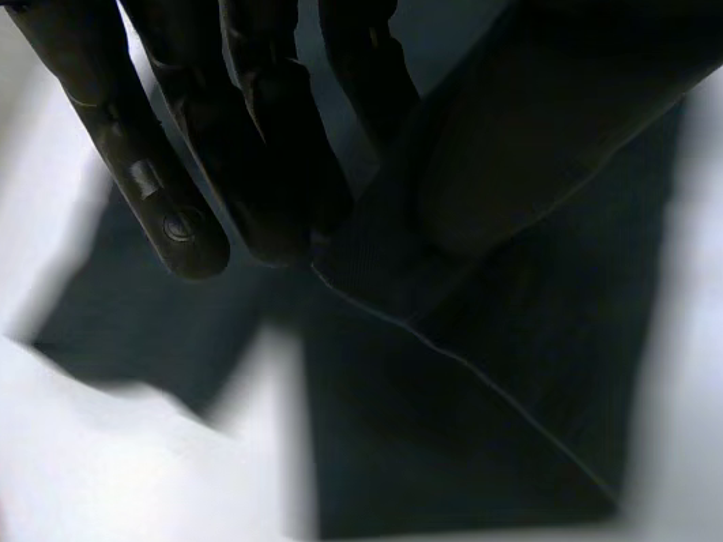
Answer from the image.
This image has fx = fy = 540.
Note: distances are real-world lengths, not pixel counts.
The point at (21, 503) from the point at (4, 326), distance? Answer: roughly 19.8 cm
16 cm — is the point at (68, 368) closer than that to the camera? (yes/no) Answer: No
distance from the point at (64, 112) to the point at (149, 425)? Answer: Straight line: 48.2 cm.
Find the distance between the point at (4, 326) and the camera. Answer: Estimated at 49.9 cm.
Is it the point at (244, 496) or the point at (149, 425) that's closer to the camera? Answer: The point at (244, 496) is closer.
